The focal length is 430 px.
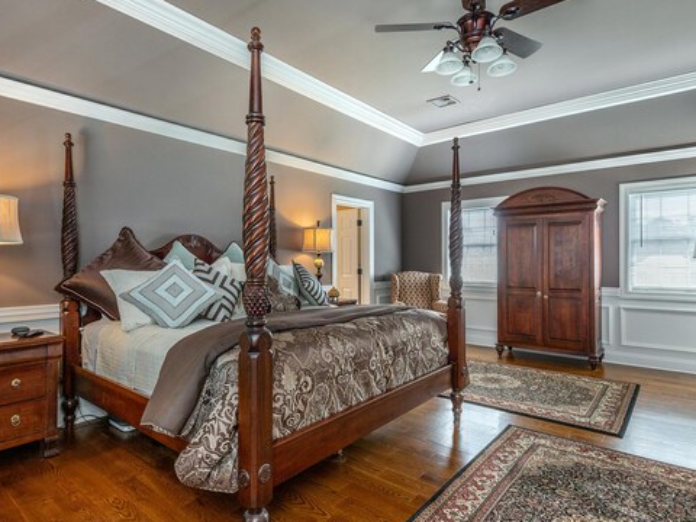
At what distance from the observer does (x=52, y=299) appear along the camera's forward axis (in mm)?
3095

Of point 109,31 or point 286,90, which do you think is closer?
point 109,31

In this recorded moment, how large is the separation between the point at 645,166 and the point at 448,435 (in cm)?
403

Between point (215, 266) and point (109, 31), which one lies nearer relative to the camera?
point (109, 31)

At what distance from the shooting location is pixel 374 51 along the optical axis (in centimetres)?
350

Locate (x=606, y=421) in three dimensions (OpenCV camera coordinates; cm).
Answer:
(191, 119, 325)

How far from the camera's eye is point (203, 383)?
74.5 inches

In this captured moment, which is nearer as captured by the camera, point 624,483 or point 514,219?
point 624,483

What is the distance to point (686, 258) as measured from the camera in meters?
4.80

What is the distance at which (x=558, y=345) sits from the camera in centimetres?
492

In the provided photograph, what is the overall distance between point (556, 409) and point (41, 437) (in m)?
3.63

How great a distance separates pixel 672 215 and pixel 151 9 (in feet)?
17.8

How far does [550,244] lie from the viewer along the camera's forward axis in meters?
4.99

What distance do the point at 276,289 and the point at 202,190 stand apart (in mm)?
1322

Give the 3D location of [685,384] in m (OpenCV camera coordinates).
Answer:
(3.21, 1.19, 4.23)

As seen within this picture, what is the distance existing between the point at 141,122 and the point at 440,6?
2516 mm

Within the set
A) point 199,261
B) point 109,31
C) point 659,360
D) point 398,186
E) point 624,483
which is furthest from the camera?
point 398,186

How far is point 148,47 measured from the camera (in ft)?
9.85

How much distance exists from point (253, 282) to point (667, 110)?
4.73 metres

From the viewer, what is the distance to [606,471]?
8.13ft

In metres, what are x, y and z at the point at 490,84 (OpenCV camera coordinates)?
(1.38, -1.72, 4.23)

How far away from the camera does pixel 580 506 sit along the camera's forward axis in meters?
2.13

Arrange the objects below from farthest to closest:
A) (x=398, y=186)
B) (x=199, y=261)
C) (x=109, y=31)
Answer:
(x=398, y=186) → (x=199, y=261) → (x=109, y=31)
